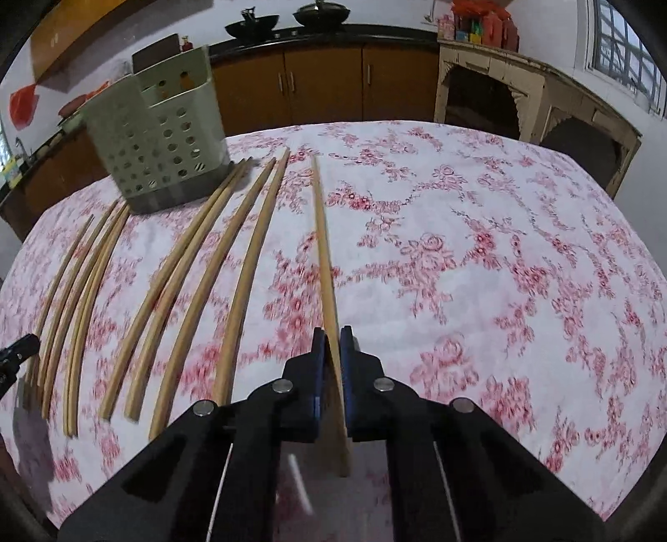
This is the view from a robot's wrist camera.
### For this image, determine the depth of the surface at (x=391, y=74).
39.4 inches

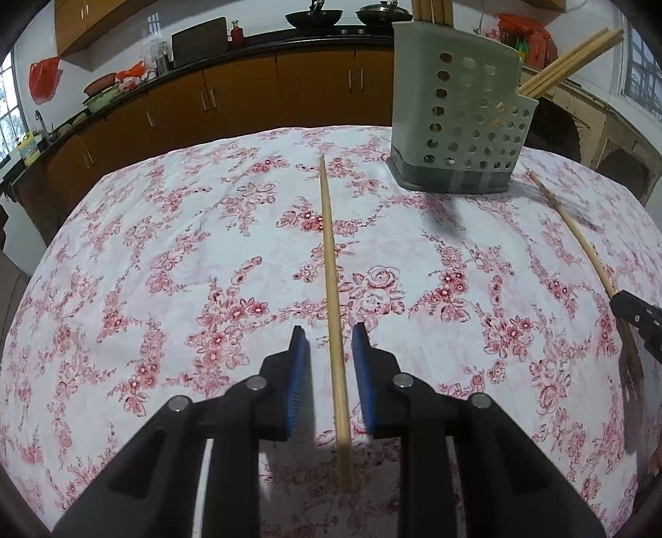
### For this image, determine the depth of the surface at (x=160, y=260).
6.7 inches

